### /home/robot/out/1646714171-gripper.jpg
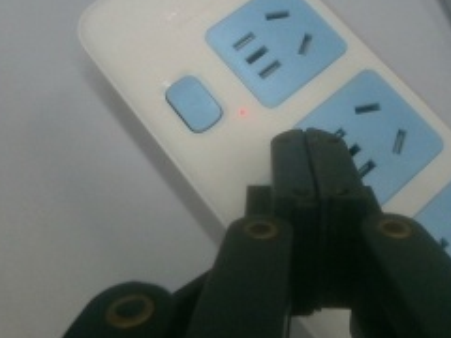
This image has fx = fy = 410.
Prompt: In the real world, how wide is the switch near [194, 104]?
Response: 1.1 cm

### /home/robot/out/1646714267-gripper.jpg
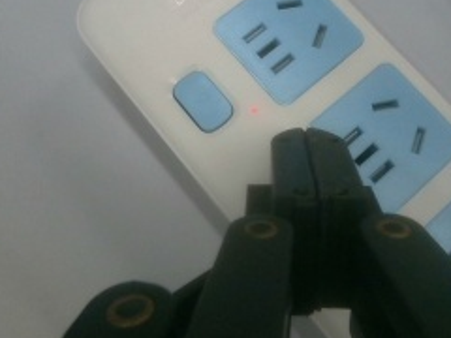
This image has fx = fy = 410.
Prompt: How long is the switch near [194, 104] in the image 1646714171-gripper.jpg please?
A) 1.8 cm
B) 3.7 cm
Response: A

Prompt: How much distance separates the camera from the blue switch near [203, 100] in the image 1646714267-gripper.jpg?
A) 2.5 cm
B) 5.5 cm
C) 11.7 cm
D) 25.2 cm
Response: C

